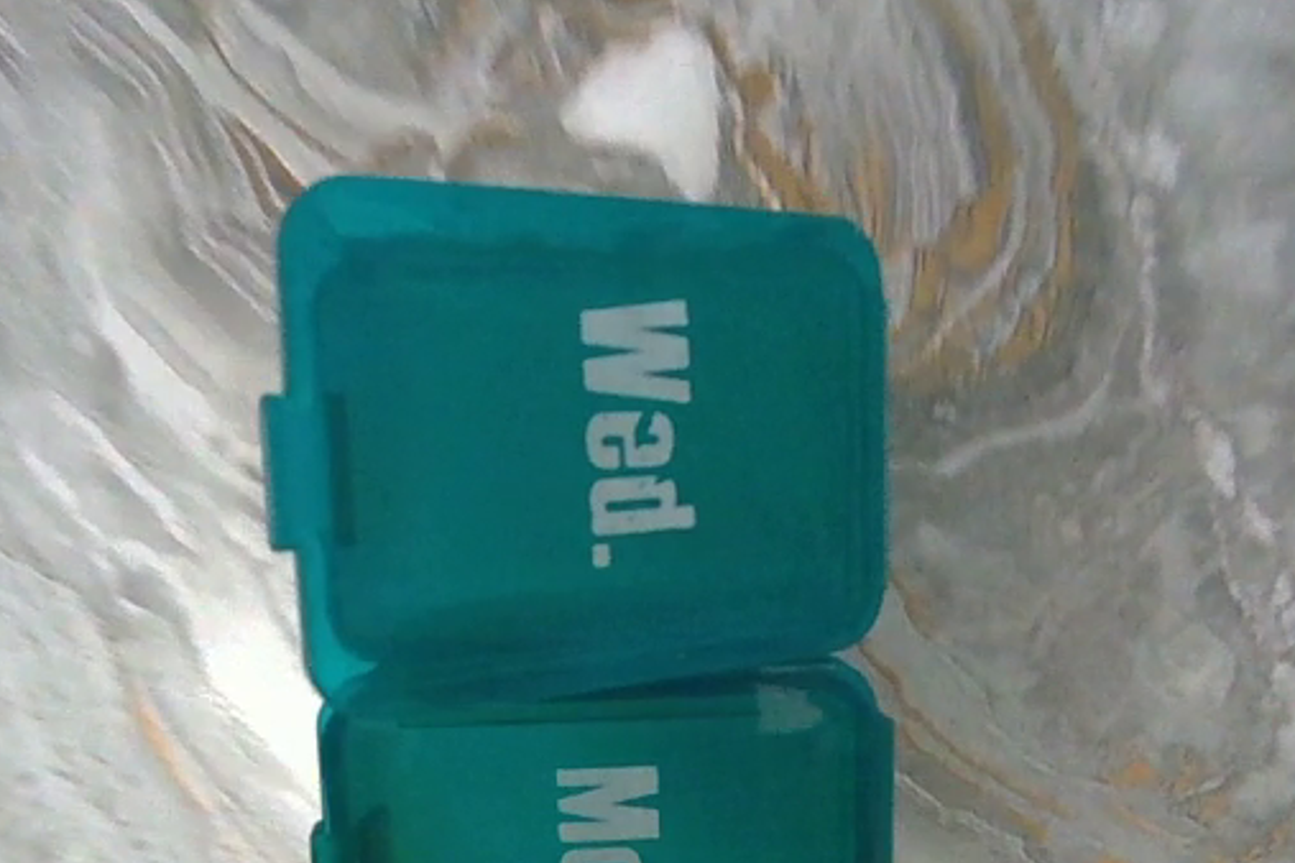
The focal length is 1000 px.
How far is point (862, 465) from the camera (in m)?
0.066
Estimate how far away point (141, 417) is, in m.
0.144
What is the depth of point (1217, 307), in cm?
10.9
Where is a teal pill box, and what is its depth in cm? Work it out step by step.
Position in the image: (578, 425)
Edges: (266, 441), (885, 441)
Apparent size = 885 - 266 = 619 px
Real size ~ 4.1 cm
Distance = focal length * real size / apparent size = 1000 * 4.1 / 619 = 6.6 cm
